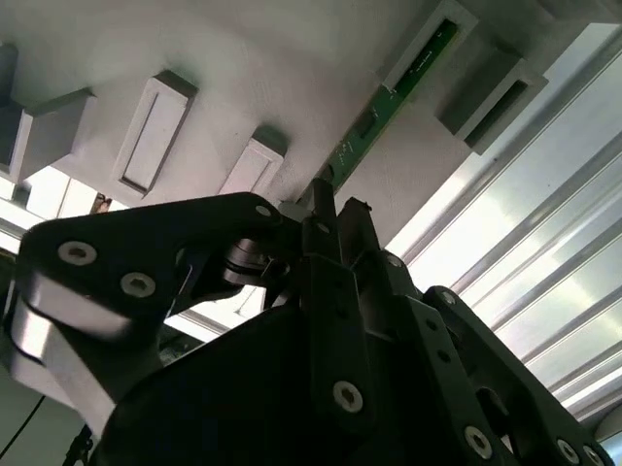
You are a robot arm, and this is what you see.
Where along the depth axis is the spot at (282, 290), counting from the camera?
0.113m

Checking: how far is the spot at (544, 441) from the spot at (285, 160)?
0.144m

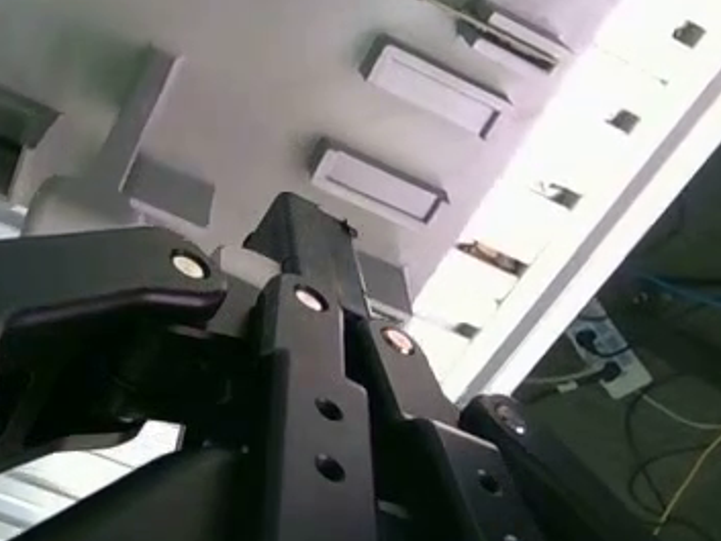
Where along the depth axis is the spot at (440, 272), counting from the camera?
0.388m

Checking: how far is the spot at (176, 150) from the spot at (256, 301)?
0.226m

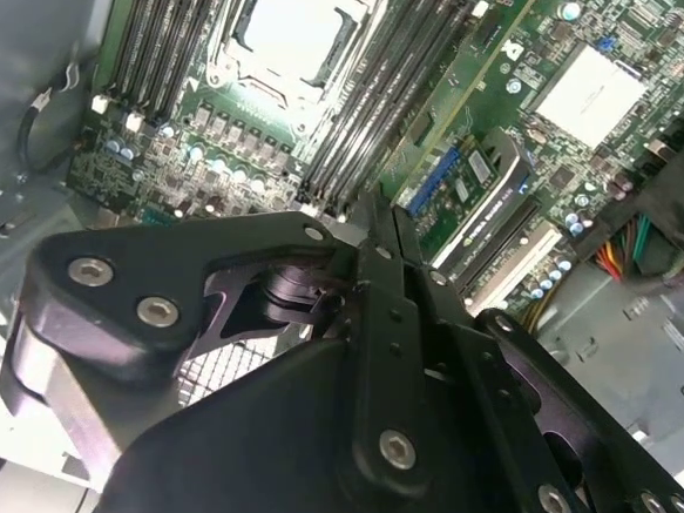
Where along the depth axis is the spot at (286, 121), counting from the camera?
0.276m

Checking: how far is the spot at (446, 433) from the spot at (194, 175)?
0.259m

